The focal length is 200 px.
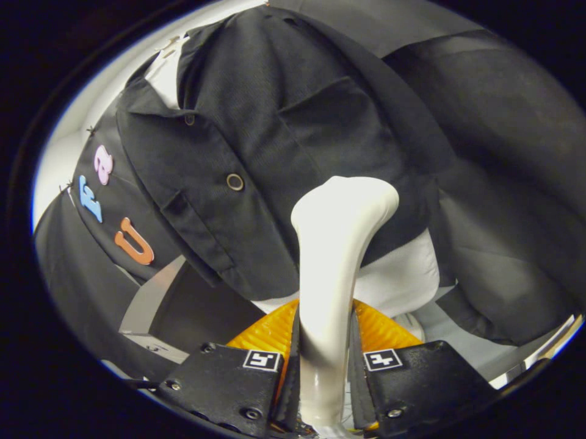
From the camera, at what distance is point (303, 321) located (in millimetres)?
109

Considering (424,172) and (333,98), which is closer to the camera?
(333,98)

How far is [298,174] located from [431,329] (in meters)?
1.142

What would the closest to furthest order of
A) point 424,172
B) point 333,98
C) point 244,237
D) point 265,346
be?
1. point 265,346
2. point 333,98
3. point 424,172
4. point 244,237

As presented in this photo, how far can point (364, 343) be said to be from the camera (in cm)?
7.4

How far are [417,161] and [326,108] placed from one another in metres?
0.134

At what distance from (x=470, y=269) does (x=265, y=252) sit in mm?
791

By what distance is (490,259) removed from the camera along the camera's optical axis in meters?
0.393

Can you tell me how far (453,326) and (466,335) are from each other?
11.2 centimetres

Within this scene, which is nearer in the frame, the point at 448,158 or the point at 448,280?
the point at 448,158

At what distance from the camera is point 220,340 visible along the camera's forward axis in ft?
1.096

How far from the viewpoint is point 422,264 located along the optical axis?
22.1 cm

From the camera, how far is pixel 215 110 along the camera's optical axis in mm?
195

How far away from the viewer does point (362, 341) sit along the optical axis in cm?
7.7

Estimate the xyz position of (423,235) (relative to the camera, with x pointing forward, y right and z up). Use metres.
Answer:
(0.210, 0.165, -0.024)

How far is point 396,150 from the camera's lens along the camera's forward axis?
186 millimetres

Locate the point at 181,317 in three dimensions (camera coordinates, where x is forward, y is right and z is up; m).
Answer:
(0.305, -0.242, -0.223)
